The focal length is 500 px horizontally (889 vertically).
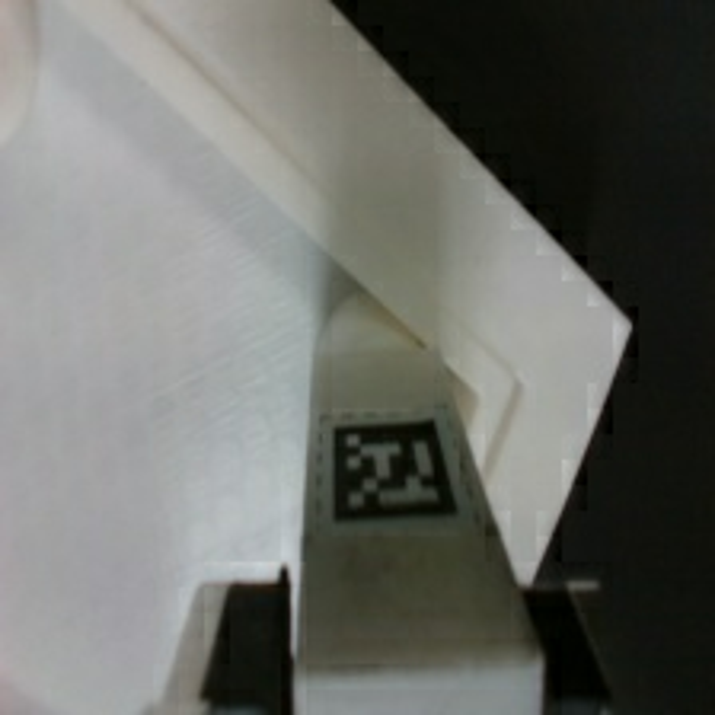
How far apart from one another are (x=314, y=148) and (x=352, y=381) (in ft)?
0.102

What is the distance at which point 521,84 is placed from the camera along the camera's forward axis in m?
0.138

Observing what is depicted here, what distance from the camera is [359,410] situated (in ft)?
0.302

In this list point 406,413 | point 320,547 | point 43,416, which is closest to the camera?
point 320,547

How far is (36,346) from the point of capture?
14.0cm

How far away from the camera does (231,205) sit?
136 mm

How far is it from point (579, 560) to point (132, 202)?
14.9cm

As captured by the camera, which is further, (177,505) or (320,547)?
(177,505)

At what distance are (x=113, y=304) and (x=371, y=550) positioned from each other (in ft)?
0.336

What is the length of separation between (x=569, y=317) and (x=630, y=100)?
4.7 centimetres

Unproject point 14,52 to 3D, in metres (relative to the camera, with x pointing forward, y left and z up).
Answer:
(0.126, 0.087, 0.042)

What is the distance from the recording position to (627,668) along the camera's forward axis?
176 millimetres

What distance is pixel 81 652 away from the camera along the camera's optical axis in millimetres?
158

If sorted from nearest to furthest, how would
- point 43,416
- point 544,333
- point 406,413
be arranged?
point 406,413 < point 544,333 < point 43,416

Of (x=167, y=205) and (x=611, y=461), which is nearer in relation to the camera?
(x=167, y=205)

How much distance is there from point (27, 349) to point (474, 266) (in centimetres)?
12.1

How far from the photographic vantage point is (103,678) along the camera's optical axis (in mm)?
160

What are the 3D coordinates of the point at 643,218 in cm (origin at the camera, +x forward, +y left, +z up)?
(14.7, -8.2, 2.2)

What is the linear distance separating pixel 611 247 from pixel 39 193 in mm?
158

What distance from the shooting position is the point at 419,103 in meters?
0.110

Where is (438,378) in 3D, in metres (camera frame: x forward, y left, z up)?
(0.099, -0.015, -0.003)

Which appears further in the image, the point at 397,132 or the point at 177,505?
the point at 177,505

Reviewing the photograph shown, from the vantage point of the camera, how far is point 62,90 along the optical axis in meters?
0.129
